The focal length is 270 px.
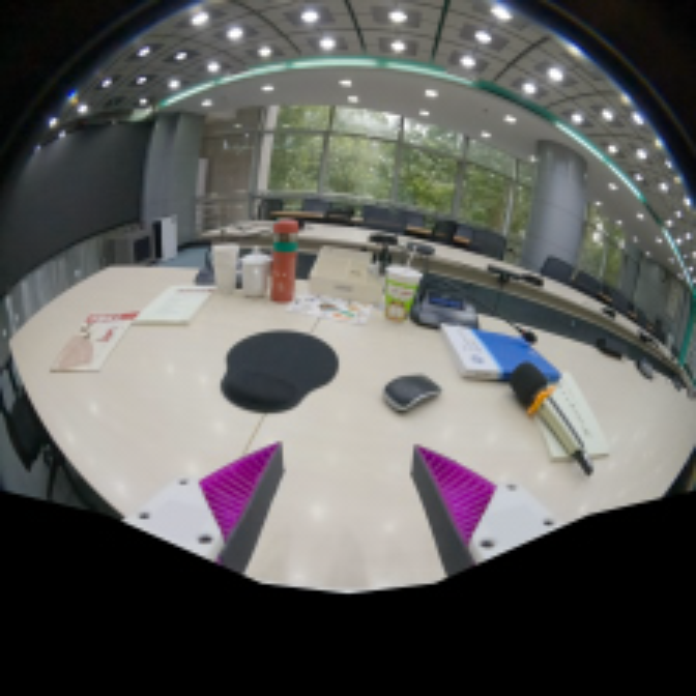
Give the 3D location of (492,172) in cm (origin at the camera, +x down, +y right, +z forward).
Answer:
(-354.6, 292.2, 404.8)

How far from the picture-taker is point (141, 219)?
3233 millimetres

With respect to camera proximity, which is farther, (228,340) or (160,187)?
(160,187)

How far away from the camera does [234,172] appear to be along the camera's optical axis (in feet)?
14.104

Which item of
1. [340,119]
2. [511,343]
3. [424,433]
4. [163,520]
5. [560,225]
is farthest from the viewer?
[340,119]

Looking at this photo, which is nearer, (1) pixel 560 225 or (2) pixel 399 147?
(1) pixel 560 225

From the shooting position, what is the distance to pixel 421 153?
409.3 cm

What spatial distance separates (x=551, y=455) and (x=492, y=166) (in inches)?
231.77

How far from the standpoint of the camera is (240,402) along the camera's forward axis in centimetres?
38.1

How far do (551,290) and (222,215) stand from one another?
574.3 centimetres

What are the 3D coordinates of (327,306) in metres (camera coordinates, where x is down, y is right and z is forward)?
(-0.112, -0.056, 0.734)

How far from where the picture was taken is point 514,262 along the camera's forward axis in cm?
415.2

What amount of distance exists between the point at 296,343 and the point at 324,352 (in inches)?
2.50

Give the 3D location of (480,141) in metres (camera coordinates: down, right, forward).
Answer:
(-4.014, 2.566, 3.613)

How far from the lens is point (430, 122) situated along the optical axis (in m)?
3.677

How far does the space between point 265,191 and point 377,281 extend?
520.7 cm

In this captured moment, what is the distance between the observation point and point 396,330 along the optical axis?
66.3cm

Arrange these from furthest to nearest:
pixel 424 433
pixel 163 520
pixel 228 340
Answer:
pixel 228 340
pixel 424 433
pixel 163 520

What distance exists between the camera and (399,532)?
0.242 meters

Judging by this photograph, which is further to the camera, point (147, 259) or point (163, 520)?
point (147, 259)

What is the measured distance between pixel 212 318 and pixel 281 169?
207.33 inches

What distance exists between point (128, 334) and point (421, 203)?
5347 millimetres

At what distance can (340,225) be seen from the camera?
2.770m
